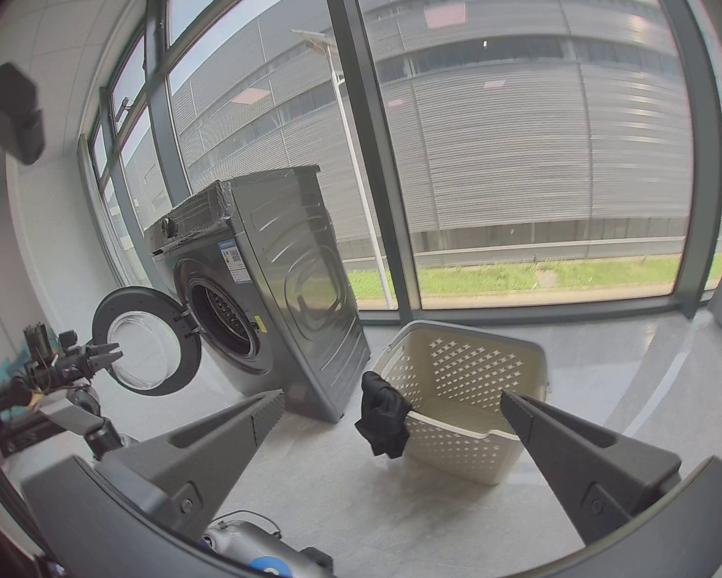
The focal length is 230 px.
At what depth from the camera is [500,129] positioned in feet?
2.067

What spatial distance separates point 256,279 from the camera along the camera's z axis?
519 mm

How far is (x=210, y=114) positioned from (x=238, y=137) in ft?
1.066

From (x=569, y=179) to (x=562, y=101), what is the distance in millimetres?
295

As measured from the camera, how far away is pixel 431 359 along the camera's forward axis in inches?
26.39

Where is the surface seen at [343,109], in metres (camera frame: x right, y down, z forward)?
(-0.091, -0.736, 0.803)

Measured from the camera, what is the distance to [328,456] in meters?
0.685

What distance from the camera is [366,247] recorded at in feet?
3.634

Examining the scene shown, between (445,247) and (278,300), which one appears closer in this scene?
(278,300)

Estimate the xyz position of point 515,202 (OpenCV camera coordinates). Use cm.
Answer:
(59.6, -33.6, 74.5)

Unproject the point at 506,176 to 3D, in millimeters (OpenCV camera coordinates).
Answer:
(542, -422, 707)

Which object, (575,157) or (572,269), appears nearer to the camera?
(575,157)

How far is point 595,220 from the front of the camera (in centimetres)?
63.0

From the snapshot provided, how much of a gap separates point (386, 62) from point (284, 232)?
29.57 inches

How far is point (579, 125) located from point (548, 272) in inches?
24.98

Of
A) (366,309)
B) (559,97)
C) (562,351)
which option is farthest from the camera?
(366,309)

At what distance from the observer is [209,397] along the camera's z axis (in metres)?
1.069

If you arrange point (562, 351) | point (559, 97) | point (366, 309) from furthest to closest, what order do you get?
point (366, 309), point (562, 351), point (559, 97)

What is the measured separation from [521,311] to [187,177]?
2279mm

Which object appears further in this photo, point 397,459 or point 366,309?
point 366,309

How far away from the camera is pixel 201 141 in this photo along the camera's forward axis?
1.194m

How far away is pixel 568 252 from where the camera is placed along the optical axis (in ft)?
2.464

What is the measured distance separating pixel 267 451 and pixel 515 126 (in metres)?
1.499
